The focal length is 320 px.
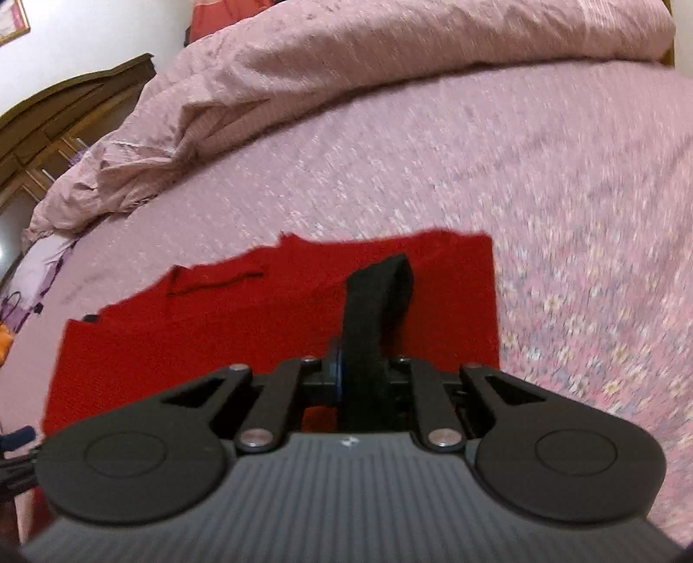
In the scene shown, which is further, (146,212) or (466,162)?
(146,212)

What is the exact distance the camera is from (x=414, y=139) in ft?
1.089

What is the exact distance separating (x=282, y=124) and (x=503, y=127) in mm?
385

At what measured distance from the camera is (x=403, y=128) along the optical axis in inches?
14.10

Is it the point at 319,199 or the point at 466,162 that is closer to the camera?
the point at 466,162

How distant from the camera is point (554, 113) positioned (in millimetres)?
279

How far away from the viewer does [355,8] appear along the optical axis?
40.7 cm

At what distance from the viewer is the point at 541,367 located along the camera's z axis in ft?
0.435

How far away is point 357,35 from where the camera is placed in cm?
40.2

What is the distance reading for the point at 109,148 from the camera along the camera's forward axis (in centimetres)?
53.3

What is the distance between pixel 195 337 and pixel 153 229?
351 millimetres

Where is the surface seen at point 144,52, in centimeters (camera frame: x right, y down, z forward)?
(-137.8, -142.4, 145.8)

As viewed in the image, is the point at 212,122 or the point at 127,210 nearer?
the point at 212,122

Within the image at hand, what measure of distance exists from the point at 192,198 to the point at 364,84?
13.21 inches

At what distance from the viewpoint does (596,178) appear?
19.5 cm

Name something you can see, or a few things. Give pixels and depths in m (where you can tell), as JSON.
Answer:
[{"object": "sweater", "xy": [243, 328], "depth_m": 0.184}, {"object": "black ribbed cuff", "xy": [377, 312]}]

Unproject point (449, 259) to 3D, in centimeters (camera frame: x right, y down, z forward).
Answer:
(5.1, -0.3, 16.0)

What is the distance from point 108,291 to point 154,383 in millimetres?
296
